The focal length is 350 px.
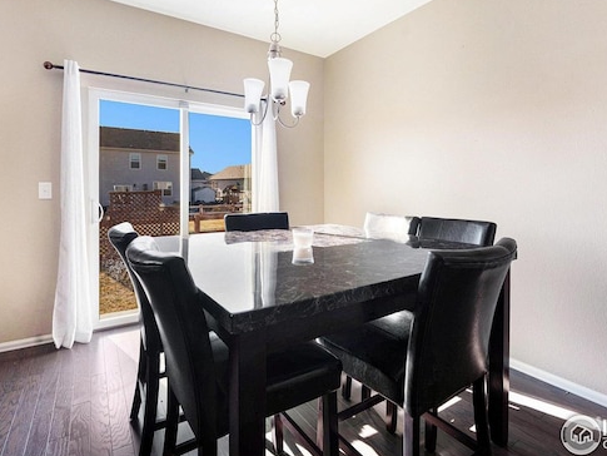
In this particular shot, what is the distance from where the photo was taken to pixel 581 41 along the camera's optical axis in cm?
188

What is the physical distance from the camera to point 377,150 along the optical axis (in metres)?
3.32

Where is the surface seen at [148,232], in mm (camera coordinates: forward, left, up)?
(3212, 1388, -33)

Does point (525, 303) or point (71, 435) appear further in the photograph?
point (525, 303)

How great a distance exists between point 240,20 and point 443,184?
228cm

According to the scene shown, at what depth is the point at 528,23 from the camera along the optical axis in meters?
2.10

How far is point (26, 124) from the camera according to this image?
2587 mm

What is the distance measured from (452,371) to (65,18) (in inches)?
134

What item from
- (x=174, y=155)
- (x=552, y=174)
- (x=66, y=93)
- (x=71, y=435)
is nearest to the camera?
(x=71, y=435)

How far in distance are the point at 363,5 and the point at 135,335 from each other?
3.26 meters

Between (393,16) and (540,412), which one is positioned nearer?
(540,412)

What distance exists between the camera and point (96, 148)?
9.45 ft

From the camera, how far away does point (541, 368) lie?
2186 millimetres

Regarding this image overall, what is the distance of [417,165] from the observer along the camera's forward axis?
115 inches

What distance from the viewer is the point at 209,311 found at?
90 cm

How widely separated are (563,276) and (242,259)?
1.90 meters

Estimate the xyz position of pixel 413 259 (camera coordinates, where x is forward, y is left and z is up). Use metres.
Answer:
(1.32, -0.42, -0.12)

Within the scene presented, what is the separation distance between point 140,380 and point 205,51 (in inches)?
109

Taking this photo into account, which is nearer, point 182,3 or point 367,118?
point 182,3

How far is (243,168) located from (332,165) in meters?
0.99

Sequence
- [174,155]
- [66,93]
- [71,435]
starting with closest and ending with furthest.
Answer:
[71,435] → [66,93] → [174,155]

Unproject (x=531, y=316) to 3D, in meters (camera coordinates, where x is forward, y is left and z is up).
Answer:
(2.23, -1.45, -0.56)

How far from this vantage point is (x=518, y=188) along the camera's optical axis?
87.6 inches
